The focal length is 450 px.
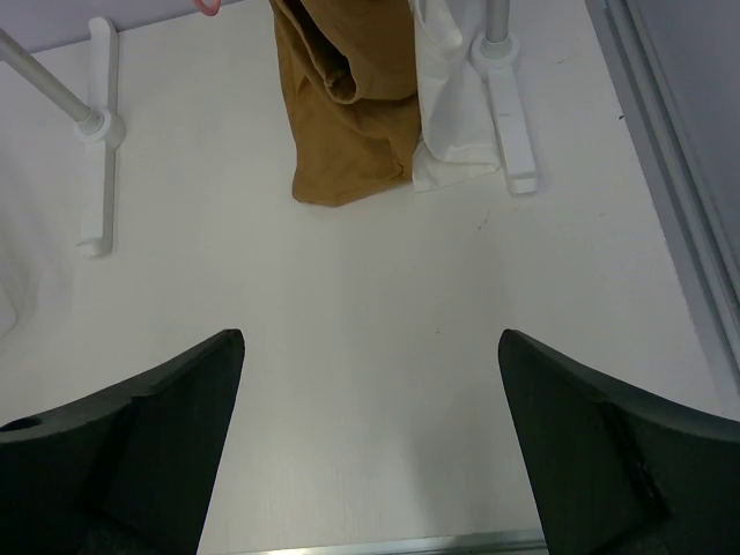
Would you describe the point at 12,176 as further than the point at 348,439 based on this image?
Yes

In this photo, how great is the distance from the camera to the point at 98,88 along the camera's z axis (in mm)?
612

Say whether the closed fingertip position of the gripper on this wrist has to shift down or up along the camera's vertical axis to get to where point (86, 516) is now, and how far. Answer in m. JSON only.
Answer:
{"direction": "down", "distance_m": 0.017}

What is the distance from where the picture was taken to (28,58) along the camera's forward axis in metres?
0.482

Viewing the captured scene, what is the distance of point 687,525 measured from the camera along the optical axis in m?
0.063

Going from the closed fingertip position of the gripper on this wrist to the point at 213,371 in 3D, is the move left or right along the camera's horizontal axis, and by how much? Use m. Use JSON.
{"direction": "left", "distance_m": 0.042}

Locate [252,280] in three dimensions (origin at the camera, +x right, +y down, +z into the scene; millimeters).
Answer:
(-138, -2, 512)

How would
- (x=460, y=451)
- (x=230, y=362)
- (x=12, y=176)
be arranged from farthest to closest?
(x=12, y=176), (x=460, y=451), (x=230, y=362)

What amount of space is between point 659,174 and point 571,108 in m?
0.119

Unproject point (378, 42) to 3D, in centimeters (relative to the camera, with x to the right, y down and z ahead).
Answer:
(0.3, -20.3, 38.1)

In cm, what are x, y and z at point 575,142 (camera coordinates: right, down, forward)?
(22.2, -15.5, 49.8)

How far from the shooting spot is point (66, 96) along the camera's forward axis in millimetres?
533

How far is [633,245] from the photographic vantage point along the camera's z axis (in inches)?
17.94

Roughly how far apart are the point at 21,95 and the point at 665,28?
873 millimetres

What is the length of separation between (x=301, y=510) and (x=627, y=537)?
41.5 centimetres

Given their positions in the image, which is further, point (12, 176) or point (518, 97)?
point (12, 176)

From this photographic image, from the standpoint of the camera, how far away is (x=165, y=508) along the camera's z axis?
3.77 inches

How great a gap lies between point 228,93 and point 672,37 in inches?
21.53

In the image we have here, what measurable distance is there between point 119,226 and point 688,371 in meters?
0.647

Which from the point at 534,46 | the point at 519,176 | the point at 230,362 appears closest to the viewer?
the point at 230,362

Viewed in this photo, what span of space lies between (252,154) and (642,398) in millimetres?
546

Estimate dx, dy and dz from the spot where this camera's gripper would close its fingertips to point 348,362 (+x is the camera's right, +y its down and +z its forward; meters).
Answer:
(-0.025, 0.063, 0.318)

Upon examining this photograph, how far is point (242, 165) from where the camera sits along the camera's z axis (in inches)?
22.01

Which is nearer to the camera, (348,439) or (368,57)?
(368,57)

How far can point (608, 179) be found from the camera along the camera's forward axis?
47.9 cm

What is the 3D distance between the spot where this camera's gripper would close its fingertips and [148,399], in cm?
7.4

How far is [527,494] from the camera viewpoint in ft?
1.337
